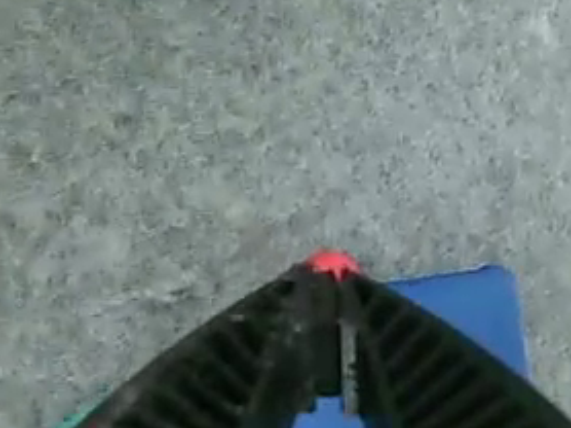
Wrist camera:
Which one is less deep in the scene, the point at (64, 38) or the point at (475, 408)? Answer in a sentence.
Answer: Of the point at (64, 38) and the point at (475, 408), the shallower in depth is the point at (475, 408).
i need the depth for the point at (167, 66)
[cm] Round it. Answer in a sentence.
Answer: As far as I can tell, the point at (167, 66) is 29 cm from the camera.
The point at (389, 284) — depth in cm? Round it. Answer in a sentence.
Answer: From the viewpoint of this photo, the point at (389, 284) is 32 cm away.
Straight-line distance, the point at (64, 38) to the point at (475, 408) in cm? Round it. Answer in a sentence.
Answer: The real-world distance between the point at (64, 38) and the point at (475, 408) is approximately 20 cm.
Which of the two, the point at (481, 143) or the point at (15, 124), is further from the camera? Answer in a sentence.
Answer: In terms of distance to the camera, between the point at (481, 143) and the point at (15, 124) the larger belongs to the point at (481, 143).
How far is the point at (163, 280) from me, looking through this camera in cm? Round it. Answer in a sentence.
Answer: In this image, the depth of the point at (163, 280) is roughly 30 cm.
